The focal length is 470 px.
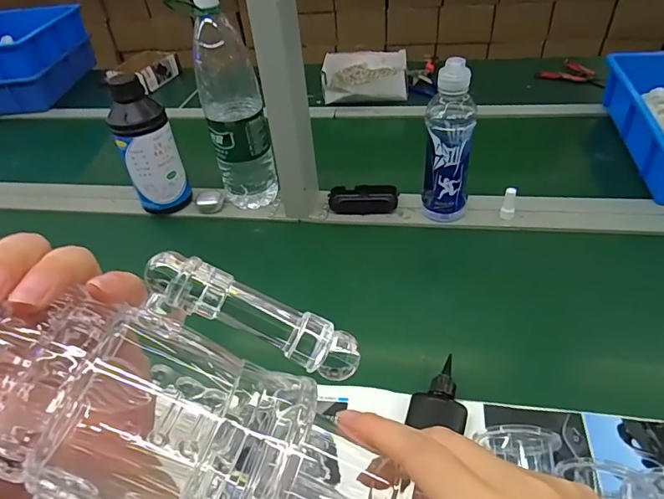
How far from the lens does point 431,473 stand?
175 millimetres

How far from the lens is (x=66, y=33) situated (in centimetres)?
128.4

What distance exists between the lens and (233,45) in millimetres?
660

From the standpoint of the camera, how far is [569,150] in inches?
37.20

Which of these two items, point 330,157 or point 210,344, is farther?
point 330,157

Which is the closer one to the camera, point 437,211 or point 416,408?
point 416,408

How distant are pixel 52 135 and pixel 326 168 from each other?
28.79 inches

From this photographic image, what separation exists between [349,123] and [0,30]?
1.098 meters

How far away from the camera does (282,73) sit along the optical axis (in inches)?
23.72

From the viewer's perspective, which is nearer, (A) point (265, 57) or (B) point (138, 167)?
(A) point (265, 57)

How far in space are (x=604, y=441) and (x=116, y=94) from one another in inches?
29.67

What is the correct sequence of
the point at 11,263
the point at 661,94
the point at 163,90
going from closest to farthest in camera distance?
the point at 11,263
the point at 661,94
the point at 163,90

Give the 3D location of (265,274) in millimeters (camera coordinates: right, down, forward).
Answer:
(-118, 44, 824)

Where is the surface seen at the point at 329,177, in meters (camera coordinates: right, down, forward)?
(-0.007, -0.170, 1.110)

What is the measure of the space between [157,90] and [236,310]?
4.053 feet

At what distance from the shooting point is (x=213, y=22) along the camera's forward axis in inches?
24.61

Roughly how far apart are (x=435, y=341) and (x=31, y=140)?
1.165m

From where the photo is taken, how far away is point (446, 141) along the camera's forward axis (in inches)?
25.70

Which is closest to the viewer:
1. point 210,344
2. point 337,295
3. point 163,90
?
point 210,344

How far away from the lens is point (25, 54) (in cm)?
114.5

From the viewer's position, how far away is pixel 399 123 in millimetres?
1062

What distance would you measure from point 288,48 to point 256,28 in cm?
4.7

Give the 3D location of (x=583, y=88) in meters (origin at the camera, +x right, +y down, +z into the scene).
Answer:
(0.586, -0.375, 1.086)
